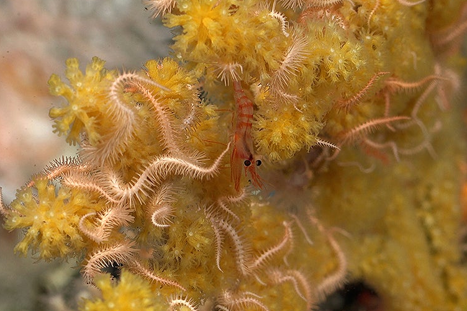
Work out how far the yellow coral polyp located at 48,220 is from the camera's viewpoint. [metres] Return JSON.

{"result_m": 0.214}

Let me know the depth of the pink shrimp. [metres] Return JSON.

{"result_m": 0.236}

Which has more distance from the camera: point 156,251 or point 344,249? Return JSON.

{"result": "point 344,249"}

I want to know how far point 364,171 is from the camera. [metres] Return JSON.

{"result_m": 0.312}

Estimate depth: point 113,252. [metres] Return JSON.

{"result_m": 0.217}

